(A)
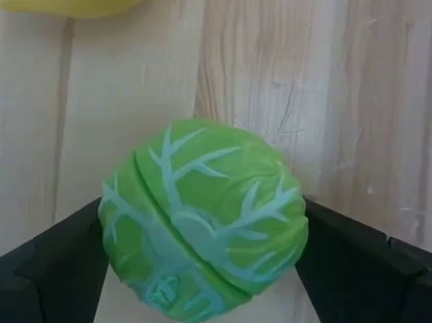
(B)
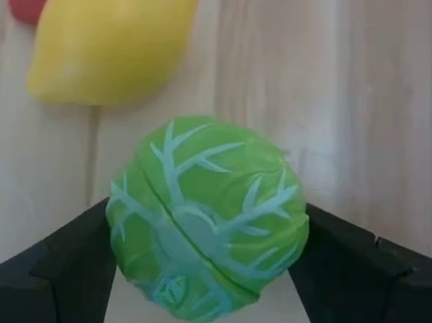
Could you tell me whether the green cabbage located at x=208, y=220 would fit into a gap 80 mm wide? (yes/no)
Yes.

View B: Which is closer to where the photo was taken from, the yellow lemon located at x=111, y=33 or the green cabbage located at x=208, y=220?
It looks like the green cabbage is nearer.

